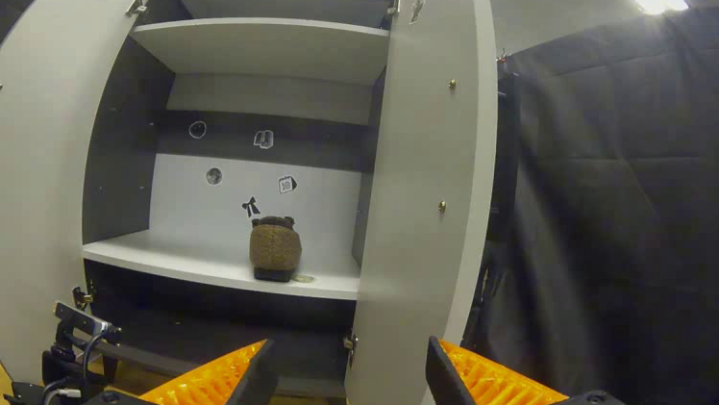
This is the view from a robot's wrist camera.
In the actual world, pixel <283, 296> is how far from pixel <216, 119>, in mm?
480 millimetres
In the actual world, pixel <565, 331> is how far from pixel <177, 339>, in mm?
1034 millimetres
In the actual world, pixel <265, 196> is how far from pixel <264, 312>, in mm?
295 millimetres
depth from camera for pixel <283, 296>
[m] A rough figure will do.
0.63 metres
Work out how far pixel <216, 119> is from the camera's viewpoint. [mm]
631 millimetres
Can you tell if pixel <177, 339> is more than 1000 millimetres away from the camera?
no
